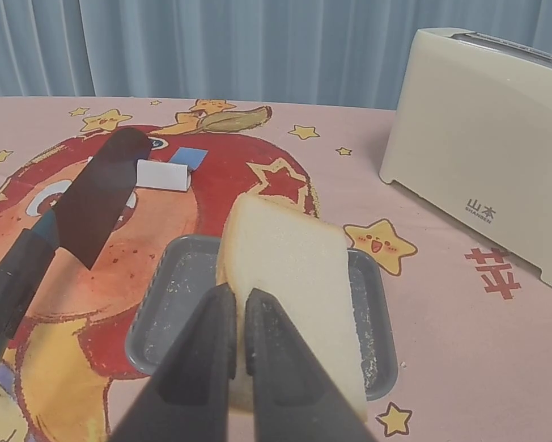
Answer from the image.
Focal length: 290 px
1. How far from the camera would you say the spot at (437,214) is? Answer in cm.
27 cm
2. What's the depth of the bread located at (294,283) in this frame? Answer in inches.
4 in
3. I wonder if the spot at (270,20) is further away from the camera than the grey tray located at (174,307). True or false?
true
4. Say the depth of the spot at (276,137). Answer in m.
0.37 m
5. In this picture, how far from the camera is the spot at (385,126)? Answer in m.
0.41 m
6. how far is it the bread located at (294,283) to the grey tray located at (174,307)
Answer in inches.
5 in
